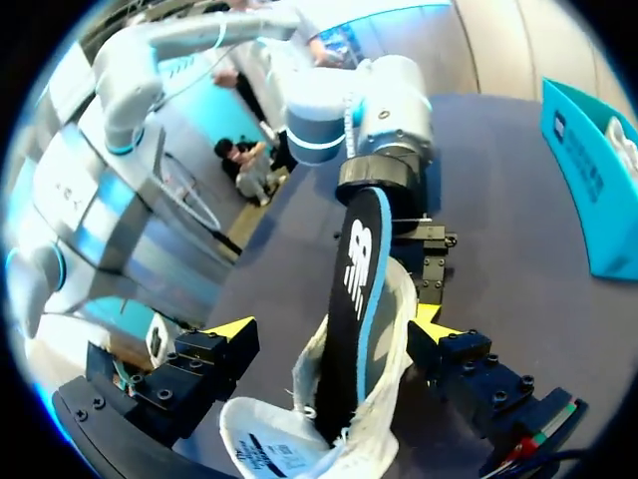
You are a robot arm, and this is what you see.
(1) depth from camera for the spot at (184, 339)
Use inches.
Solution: 2.6
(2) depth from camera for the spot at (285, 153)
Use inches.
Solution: 94.9
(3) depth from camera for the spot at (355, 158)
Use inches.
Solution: 6.2
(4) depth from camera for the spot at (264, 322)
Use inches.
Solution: 12.2
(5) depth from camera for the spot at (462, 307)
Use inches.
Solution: 7.8
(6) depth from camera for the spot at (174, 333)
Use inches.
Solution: 44.6
